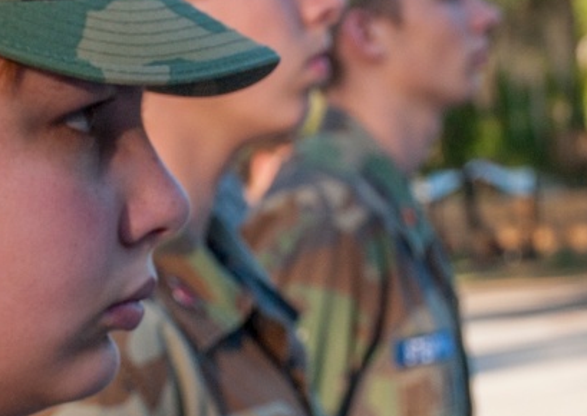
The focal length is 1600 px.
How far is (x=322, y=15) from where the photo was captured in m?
2.94

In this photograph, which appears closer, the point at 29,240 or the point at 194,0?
the point at 29,240

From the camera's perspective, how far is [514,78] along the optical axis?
41.4 metres

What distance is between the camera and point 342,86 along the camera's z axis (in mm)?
4204

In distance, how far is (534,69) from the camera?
128ft

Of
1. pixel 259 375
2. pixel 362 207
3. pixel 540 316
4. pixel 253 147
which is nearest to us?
pixel 259 375

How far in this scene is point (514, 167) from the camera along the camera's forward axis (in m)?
43.8

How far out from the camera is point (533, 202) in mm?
36683

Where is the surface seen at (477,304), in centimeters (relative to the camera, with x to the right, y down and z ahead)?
(291, 154, 2564)

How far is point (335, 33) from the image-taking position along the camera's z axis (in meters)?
4.21

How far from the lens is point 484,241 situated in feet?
114

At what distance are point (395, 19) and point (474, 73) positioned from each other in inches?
11.3

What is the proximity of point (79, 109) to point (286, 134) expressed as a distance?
1.51 metres

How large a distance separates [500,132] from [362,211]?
4049 cm

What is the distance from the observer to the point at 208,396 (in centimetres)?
225

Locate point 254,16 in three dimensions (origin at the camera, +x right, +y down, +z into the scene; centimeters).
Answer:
(-7, -34, 284)

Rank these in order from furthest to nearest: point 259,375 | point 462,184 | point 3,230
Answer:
point 462,184 > point 259,375 > point 3,230

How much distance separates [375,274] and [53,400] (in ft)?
6.67

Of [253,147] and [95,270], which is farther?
[253,147]

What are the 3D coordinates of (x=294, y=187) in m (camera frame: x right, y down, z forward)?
(0.00, -0.05, 3.64)

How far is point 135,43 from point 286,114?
1438 millimetres

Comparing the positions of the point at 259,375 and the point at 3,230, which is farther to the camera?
the point at 259,375

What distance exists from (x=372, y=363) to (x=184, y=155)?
3.06 feet
